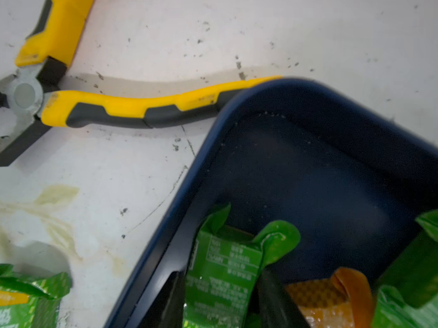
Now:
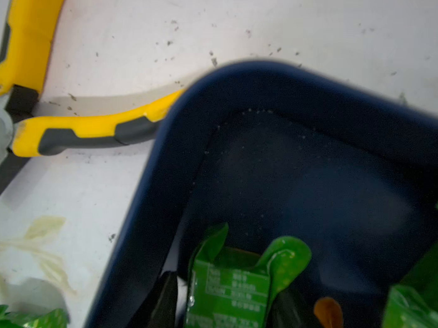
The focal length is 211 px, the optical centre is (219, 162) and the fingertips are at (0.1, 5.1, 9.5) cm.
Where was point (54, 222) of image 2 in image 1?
[67, 191]
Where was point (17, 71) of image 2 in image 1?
[53, 44]
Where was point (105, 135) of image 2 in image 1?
[135, 117]
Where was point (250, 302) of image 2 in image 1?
[243, 271]
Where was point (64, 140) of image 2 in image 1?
[93, 115]
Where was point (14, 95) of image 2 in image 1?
[47, 66]
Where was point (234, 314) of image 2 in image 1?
[228, 280]
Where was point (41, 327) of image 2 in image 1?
[47, 287]
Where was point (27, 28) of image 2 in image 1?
[67, 4]
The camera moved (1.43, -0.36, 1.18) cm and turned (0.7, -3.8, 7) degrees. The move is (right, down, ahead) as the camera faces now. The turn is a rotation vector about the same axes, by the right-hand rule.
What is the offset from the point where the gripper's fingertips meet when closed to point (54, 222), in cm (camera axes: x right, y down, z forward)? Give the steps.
In image 1: (67, 191)
Lens distortion: small
Corrected for the turn = (67, 191) rotated by (-0.7, 3.8, -7) degrees = (92, 209)
Shift in x = 92 - 54 = 38 px
Pixels from centre = 92 - 219 = -127 px
Depth = (focal length * move right - pixels from centre * move ahead) / shift = (211 * 1.43 - (-127) * 1.18) / 38 = (301.73 - (-149.86)) / 38 = 451.59 / 38 = 11.9 cm
Right of the camera ~ -9.3 cm
Down from the camera ~ 3.2 cm
From the fingertips = (right, down, depth) - fingertips = (-9.3, 3.2, 11.9) - (0.1, 5.1, 9.5) = (-9.4, -1.9, 2.4) cm
Between the fingers? no
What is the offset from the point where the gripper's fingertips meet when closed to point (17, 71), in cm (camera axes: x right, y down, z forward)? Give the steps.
In image 1: (53, 44)
Lens distortion: small
Corrected for the turn = (53, 44) rotated by (-0.7, 3.8, -7) degrees = (63, 72)
Shift in x = 63 - 17 = 46 px
Pixels from centre = 63 - 219 = -156 px
Depth = (focal length * move right - pixels from centre * move ahead) / shift = (211 * 1.43 - (-156) * 1.18) / 46 = (301.73 - (-184.08)) / 46 = 485.81 / 46 = 10.6 cm
Right of the camera ~ -10.2 cm
Down from the camera ~ -4.3 cm
From the fingertips = (right, down, depth) - fingertips = (-10.2, -4.3, 10.6) - (0.1, 5.1, 9.5) = (-10.3, -9.4, 1.1) cm
Between the fingers? no
